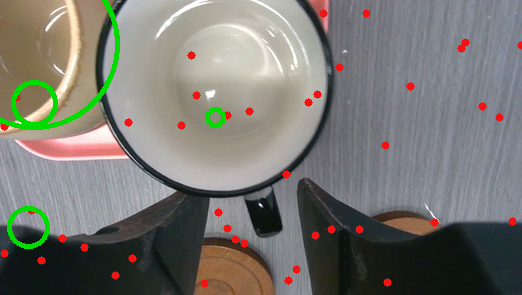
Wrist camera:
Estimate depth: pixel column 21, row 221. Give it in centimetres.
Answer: approximately 21.1 centimeters
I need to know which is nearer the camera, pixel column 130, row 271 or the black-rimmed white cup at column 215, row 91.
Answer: pixel column 130, row 271
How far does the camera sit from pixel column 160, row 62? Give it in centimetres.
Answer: approximately 11.2 centimeters
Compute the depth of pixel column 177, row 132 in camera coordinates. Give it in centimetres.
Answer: approximately 11.6 centimeters
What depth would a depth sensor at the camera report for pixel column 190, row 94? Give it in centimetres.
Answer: approximately 12.3 centimeters
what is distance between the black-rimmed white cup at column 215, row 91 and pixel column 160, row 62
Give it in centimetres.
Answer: approximately 2.6 centimeters
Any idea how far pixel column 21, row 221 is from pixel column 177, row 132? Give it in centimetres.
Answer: approximately 19.3 centimeters
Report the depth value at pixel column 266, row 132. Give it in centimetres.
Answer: approximately 12.0 centimeters
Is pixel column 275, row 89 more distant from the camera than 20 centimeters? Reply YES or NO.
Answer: NO
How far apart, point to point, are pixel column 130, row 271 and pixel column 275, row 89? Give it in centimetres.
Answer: approximately 9.0 centimeters
